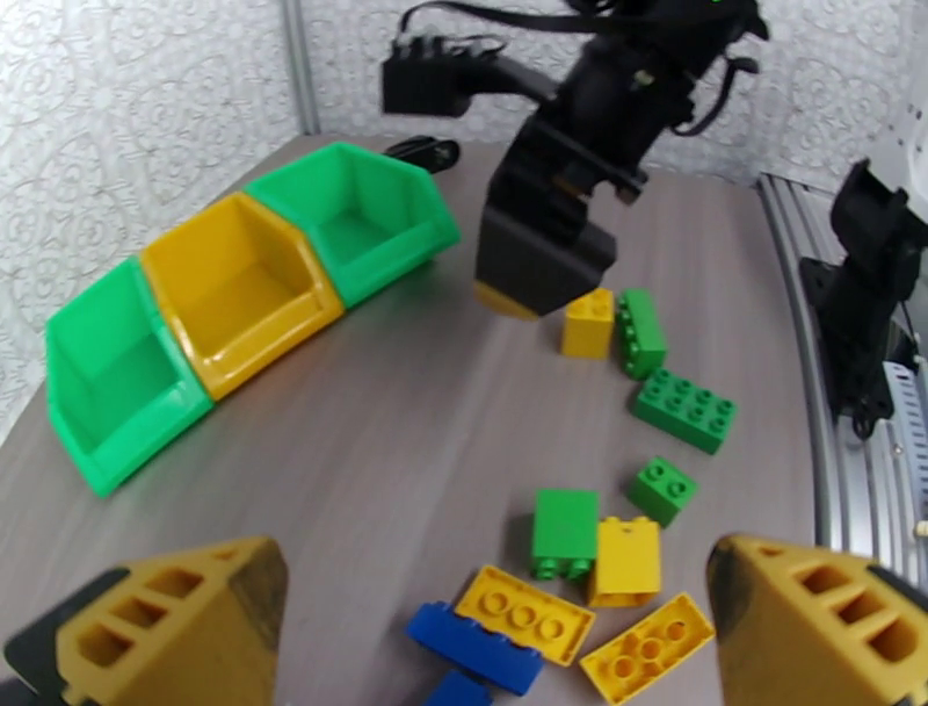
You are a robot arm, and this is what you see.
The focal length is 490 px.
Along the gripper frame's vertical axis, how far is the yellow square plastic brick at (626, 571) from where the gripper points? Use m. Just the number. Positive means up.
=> -0.111
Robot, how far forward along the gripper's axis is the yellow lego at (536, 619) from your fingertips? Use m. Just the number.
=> 0.064
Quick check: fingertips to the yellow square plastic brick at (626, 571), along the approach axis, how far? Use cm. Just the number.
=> 7.4
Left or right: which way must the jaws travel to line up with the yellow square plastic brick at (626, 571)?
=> right
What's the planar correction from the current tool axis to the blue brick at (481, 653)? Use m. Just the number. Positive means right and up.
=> -0.004, -0.124
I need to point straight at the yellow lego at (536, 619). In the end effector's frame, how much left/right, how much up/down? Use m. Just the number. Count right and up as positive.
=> 0.023, -0.135
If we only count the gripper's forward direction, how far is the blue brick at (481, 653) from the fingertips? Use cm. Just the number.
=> 3.9
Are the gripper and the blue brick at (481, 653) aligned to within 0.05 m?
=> no
